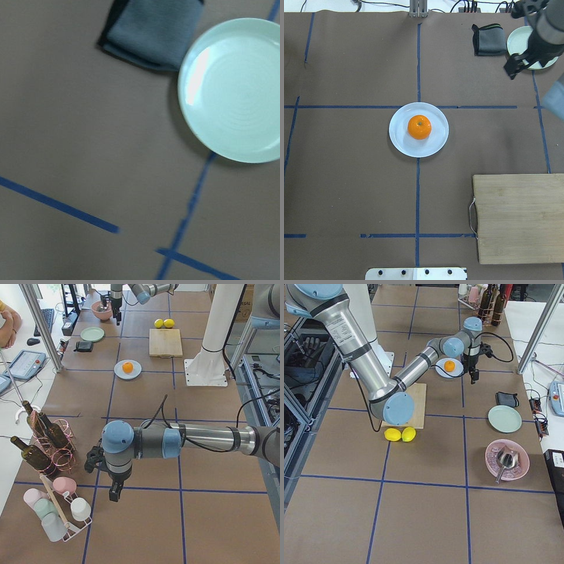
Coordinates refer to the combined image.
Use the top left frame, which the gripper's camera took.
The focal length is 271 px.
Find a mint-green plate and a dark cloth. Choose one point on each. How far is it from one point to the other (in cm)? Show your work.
Mint-green plate: at (240, 89), depth ~ 35.4 cm
Dark cloth: at (153, 28), depth ~ 33.7 cm
Offset in the image plane ~ 13.8 cm
Depth offset = 35.4 - 33.7 = 1.7 cm
Distance = sqrt(offset in the image plane**2 + depth offset**2) = sqrt(13.8**2 + 1.7**2) = 13.9 cm
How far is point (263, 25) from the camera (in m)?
0.356
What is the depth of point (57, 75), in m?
0.346
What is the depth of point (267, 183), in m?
0.350
